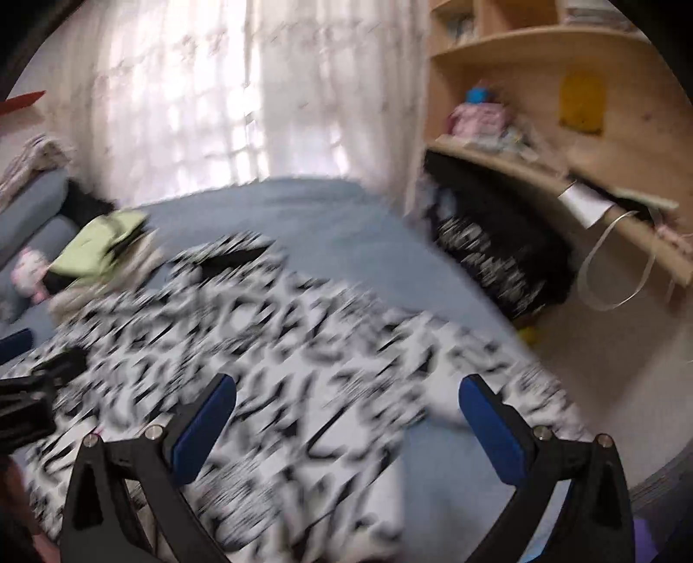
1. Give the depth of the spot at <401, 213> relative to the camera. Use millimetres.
1370 millimeters
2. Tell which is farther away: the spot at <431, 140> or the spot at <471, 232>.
the spot at <431, 140>
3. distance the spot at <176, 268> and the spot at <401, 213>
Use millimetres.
1161 millimeters
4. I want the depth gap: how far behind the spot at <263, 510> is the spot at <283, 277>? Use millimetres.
325 millimeters
